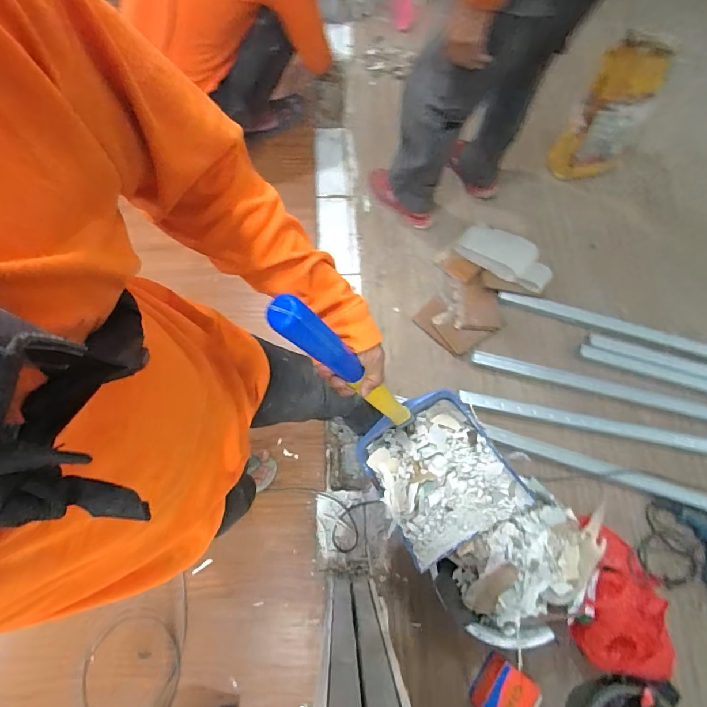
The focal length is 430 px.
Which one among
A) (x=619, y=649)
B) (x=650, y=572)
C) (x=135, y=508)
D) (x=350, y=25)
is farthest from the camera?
(x=350, y=25)

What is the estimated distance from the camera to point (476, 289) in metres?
1.402

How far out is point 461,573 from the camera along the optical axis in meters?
1.070

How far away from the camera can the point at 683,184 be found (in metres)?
1.697

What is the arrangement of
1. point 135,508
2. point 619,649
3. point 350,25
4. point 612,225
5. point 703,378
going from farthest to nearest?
point 350,25
point 612,225
point 703,378
point 619,649
point 135,508

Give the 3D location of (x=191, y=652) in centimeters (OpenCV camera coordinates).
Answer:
(-40.5, 74.7, 108.5)

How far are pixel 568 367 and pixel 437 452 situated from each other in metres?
0.722

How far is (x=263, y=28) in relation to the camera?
116.0 cm

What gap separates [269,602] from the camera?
1.129 metres

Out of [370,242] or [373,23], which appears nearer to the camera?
[370,242]

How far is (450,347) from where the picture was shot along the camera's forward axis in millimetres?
1350

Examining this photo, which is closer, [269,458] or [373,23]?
[269,458]

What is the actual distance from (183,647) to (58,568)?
1053 mm

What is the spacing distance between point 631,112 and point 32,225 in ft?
5.216

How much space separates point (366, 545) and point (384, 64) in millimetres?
1693

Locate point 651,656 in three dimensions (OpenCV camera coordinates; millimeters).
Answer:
(688, 700, 1013)

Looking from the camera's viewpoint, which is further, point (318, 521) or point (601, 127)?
point (601, 127)

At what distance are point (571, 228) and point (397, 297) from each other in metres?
0.634

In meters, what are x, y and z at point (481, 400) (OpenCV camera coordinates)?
(0.376, 0.139, 1.279)

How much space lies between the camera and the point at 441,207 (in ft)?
4.975

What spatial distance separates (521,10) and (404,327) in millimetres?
818

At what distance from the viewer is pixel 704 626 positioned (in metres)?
1.123

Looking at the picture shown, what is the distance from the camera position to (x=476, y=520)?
0.848 meters
